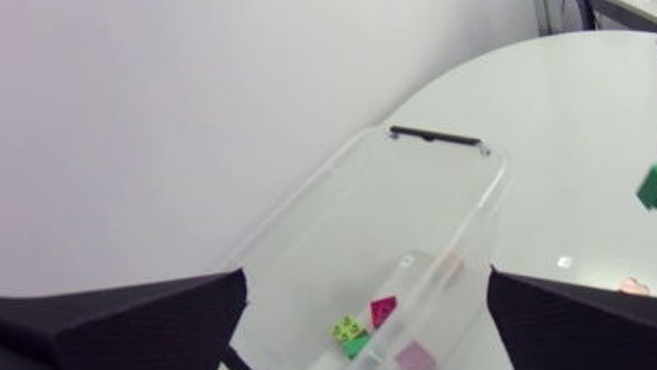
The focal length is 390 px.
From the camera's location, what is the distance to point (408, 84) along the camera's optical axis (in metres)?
0.85

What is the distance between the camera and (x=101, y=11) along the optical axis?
43.2cm

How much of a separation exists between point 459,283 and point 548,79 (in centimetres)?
58.4

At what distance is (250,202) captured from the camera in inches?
26.11

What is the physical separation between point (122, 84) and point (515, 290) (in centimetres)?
55.1

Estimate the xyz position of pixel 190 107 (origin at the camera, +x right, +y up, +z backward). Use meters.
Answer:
(-0.212, 0.117, -0.559)

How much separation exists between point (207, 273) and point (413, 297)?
1.552 ft

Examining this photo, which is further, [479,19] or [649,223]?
[479,19]

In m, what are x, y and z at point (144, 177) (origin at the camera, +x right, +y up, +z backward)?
(-0.276, 0.011, -0.536)

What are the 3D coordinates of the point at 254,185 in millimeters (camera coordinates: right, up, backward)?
(-128, -2, -660)

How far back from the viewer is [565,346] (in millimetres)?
60

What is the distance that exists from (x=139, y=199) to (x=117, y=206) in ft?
0.12

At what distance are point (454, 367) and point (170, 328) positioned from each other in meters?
0.37

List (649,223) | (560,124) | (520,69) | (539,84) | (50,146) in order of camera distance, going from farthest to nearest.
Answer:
(520,69) → (539,84) → (560,124) → (50,146) → (649,223)

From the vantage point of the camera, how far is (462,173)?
1.219ft

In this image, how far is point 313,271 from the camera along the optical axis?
417 mm

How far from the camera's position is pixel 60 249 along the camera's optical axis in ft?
1.52

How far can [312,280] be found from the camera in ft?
1.36

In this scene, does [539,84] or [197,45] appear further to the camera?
[539,84]

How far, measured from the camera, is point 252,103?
624 millimetres

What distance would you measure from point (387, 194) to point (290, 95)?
0.29 metres

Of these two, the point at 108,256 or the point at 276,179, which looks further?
the point at 276,179

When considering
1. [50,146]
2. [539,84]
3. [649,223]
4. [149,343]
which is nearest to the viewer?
[149,343]
